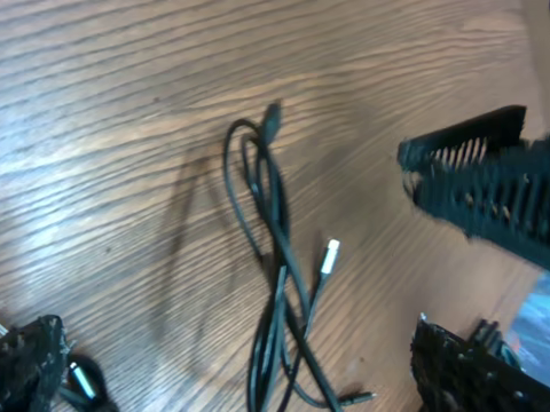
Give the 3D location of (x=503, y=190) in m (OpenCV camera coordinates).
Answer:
(0.096, -0.007, 0.164)

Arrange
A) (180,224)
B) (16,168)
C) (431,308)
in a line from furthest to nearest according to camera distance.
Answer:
(431,308), (180,224), (16,168)

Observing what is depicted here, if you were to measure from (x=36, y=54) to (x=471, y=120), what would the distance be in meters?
0.27

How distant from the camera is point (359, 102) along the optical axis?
1.209ft

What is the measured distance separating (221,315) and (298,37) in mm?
237

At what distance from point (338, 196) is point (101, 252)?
21.0cm

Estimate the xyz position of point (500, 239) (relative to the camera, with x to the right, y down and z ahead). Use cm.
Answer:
(9.7, 1.5, 16.8)

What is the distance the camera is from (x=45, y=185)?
0.621 ft

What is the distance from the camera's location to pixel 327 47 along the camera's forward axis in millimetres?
343

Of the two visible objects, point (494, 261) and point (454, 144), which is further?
point (494, 261)

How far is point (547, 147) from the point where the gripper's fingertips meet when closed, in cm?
14.2

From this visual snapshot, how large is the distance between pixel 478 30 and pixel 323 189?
0.42m

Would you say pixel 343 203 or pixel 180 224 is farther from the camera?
pixel 343 203

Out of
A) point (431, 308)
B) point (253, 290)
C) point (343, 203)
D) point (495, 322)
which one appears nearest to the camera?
point (253, 290)

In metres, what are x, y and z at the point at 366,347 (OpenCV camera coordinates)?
(0.085, 0.132, 0.355)

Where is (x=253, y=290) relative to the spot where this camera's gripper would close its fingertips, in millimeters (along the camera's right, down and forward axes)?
(-7, 28, 180)

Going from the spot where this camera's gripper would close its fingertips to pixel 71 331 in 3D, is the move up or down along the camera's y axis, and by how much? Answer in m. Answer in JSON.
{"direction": "down", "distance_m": 0.035}

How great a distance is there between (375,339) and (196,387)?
19.3 centimetres

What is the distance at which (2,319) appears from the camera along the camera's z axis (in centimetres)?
17.4

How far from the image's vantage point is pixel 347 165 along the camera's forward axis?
353mm

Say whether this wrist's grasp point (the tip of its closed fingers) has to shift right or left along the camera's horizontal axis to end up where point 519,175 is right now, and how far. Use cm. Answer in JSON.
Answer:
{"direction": "right", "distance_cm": 10.8}

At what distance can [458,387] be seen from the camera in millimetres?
80

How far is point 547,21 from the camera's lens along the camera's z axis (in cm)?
66.2

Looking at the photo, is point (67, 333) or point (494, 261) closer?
point (67, 333)

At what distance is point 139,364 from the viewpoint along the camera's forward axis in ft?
0.71

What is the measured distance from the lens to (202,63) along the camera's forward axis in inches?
10.12

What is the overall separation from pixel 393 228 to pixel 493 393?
33.4 centimetres
